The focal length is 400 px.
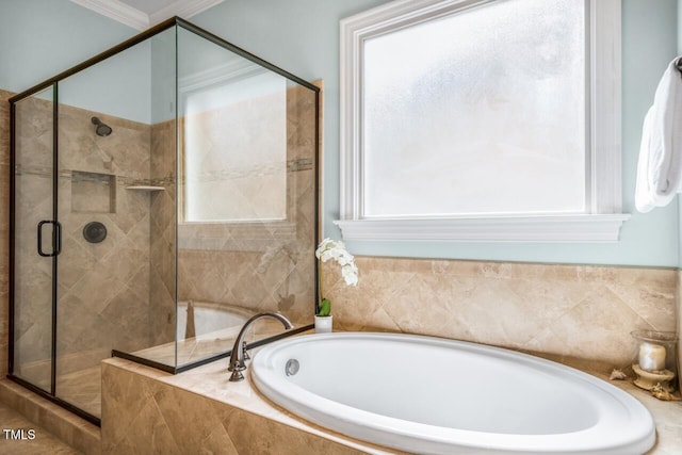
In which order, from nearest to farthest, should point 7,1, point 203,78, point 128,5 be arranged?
point 203,78
point 7,1
point 128,5

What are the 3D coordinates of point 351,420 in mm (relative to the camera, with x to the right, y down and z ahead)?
(26, 502, 1033)

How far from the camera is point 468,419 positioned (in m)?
1.58

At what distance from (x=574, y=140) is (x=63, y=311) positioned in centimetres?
263

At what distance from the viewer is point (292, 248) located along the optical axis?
2111 mm

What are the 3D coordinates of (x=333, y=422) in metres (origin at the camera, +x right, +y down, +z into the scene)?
(-0.02, 0.52, 1.06)

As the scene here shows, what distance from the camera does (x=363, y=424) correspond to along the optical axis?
1.01 metres

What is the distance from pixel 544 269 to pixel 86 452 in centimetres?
214

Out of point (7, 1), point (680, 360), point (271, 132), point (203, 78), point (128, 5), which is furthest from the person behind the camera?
point (128, 5)

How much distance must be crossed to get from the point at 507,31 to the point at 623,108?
0.59 m

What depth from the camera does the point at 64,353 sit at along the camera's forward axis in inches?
83.6

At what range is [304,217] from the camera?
2.18 meters

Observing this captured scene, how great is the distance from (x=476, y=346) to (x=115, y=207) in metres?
1.82

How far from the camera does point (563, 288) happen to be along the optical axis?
5.28ft

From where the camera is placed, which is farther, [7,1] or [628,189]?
[7,1]

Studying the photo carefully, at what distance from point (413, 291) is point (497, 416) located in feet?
2.10

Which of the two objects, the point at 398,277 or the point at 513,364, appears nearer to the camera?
the point at 513,364

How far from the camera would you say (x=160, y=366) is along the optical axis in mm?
1514

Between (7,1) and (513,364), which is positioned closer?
(513,364)

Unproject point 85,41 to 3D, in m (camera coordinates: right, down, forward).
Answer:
(-1.74, -1.27, 2.71)

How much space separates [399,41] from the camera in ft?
6.73

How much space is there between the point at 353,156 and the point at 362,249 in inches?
20.0

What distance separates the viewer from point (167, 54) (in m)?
1.54
